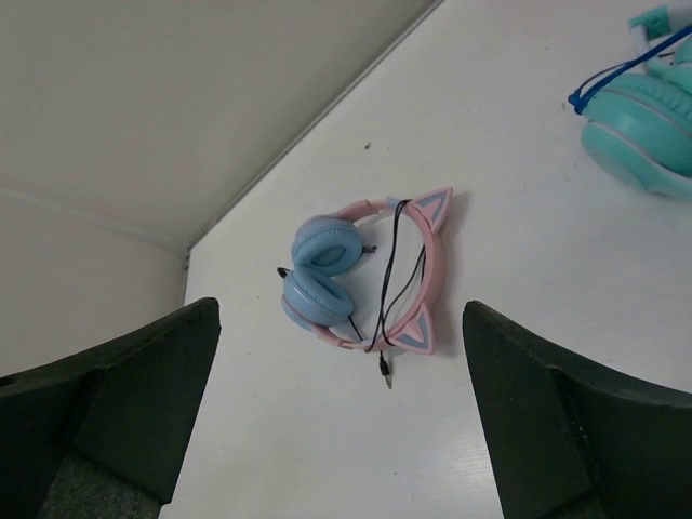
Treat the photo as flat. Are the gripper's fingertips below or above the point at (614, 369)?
The gripper's fingertips appear above the point at (614, 369) in the photo.

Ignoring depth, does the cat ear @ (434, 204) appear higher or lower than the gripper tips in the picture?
In the picture, the cat ear @ (434, 204) appears higher than the gripper tips.

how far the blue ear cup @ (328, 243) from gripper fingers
The fingertips are 35.3 centimetres from the blue ear cup @ (328, 243).

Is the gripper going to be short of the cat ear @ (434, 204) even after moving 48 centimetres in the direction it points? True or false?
False.

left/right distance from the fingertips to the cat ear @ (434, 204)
Around 8.6 centimetres to the right.

